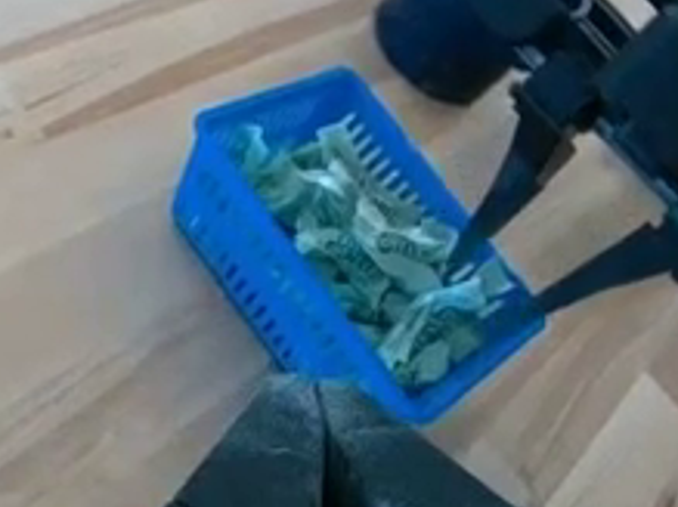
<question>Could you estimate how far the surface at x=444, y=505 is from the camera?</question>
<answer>8 cm.</answer>
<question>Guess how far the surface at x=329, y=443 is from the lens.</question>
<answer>9 cm or so.</answer>
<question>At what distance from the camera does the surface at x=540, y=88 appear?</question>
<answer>Its depth is about 38 cm.</answer>
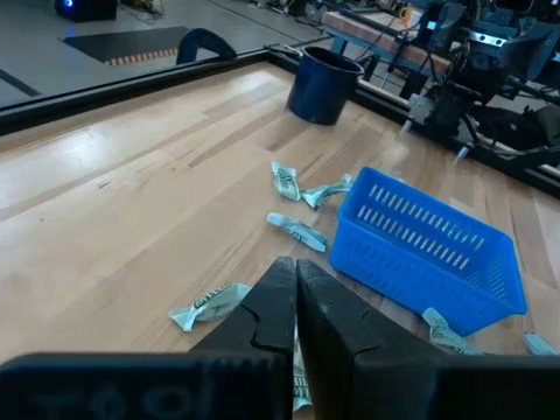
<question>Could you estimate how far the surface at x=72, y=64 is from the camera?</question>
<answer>252 cm.</answer>
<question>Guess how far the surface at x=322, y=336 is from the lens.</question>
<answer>8 cm or so.</answer>
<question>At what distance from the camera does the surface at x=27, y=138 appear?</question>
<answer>Its depth is about 33 cm.</answer>
